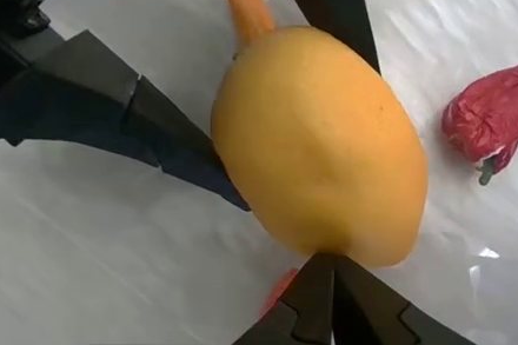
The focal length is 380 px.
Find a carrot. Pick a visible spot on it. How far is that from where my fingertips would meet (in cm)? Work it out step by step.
Where the fingertips would meet: at (334, 267), depth ≈ 10.9 cm
Carrot: at (251, 12), depth ≈ 14.0 cm
Forward = object depth − fingertip depth = 14.0 − 10.9 = 3.1 cm
Right of the fingertips ≈ -2.7 cm
Down from the fingertips ≈ -8.9 cm
Straight-line distance = √(forward² + right² + down²) = √(3.1² + (-2.7)² + (-8.9)²) = 9.8 cm
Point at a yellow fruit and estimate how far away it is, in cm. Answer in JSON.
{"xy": [316, 140], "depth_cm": 9.1}
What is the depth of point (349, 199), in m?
0.10
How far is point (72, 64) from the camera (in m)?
0.09
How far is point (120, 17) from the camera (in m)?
0.15
